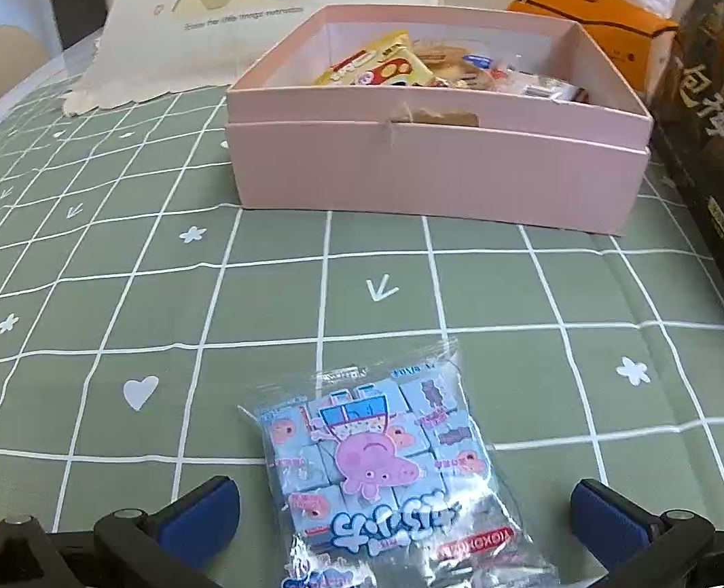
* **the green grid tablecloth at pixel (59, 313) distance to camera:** 21.6 cm
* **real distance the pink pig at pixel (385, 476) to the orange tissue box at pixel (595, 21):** 37.5 cm
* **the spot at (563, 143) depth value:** 20.5 cm
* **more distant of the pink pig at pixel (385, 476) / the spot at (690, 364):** the spot at (690, 364)
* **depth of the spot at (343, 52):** 36.9 cm
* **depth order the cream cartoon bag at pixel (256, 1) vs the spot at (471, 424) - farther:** the cream cartoon bag at pixel (256, 1)
